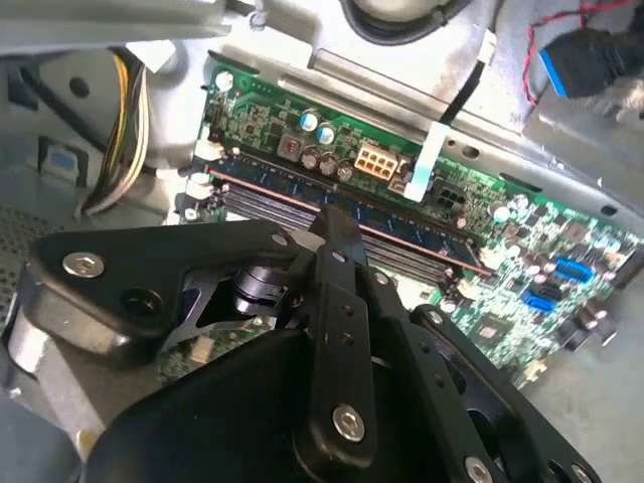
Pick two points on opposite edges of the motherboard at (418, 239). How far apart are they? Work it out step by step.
Actual size ~ 23.1 cm
Endpoints: (231, 155), (615, 328)
Size in pixels = sqrt((615 - 231)**2 + (328 - 155)**2) = 421 px
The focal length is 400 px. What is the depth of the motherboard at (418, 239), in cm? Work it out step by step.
Distance = focal length * actual size / size in pixels = 400 * 23.1 / 421 = 21.9 cm
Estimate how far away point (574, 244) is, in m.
0.212
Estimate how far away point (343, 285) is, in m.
0.103
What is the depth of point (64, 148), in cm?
21.4
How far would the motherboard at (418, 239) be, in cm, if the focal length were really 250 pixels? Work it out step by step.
Distance = focal length * actual size / size in pixels = 250 * 23.1 / 421 = 13.7 cm
